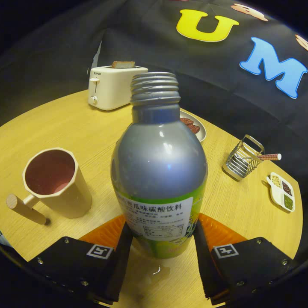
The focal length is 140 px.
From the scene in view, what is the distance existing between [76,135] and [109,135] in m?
0.098

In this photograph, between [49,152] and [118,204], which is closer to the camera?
[49,152]

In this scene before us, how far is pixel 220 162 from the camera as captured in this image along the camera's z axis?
355mm

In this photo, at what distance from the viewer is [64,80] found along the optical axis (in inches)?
26.12

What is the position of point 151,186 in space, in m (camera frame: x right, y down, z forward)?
(-0.002, 0.019, 0.069)

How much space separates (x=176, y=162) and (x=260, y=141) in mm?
662

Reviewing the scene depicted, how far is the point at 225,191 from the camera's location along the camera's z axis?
10.98 inches

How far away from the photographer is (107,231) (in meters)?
0.099

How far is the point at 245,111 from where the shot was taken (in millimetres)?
500

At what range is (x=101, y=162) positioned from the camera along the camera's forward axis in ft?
0.945

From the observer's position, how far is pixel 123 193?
0.078m

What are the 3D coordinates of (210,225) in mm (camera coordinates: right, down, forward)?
(50, 74, 104)

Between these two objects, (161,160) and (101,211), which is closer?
(161,160)

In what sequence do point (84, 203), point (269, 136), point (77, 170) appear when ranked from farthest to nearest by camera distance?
point (269, 136) > point (84, 203) > point (77, 170)

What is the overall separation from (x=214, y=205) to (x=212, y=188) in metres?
0.048

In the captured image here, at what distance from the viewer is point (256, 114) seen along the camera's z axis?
0.477m

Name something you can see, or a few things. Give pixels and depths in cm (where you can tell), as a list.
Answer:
- bottle [159,171]: 6.8 cm
- wooden counter [89,129]: 37.5 cm
- striped stick [269,156]: 21.1 cm
- wire rack [242,162]
- cream toaster [114,85]: 38.5 cm
- cup [57,181]: 19.8 cm

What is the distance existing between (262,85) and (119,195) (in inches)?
26.83
